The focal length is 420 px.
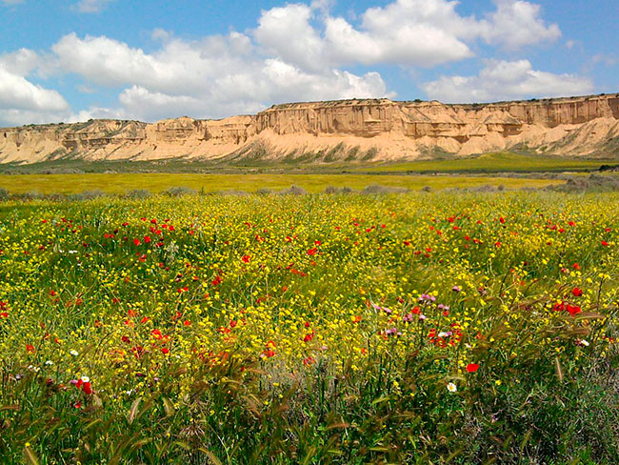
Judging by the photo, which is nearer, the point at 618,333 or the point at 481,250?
the point at 618,333

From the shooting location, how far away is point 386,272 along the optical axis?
5.67m

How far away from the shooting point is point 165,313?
432 centimetres

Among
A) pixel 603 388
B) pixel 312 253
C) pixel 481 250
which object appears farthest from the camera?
pixel 481 250

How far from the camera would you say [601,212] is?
1055 cm

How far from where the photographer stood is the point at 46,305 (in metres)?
4.29

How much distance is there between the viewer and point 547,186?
33.2 metres

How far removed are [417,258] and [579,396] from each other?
12.9 ft

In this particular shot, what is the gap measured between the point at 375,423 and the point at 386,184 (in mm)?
48064

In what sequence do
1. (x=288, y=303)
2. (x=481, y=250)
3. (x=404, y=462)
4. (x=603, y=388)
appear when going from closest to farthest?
(x=404, y=462) < (x=603, y=388) < (x=288, y=303) < (x=481, y=250)

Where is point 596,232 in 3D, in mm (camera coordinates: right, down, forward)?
(5917, -10, 8625)

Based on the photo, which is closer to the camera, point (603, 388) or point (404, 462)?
point (404, 462)

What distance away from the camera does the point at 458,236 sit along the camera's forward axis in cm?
826

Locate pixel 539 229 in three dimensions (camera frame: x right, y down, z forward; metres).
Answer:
(4.29, -0.06, 7.80)

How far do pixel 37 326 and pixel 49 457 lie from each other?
1476 mm

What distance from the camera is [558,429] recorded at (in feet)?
8.90

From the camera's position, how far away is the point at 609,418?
271cm

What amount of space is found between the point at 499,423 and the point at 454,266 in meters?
3.70

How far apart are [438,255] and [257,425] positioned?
16.9ft

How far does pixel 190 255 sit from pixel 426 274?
3.64 m

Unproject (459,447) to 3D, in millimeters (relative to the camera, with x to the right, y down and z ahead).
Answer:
(917, 1313, 2559)

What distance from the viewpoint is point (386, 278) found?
554 centimetres

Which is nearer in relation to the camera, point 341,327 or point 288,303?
point 341,327
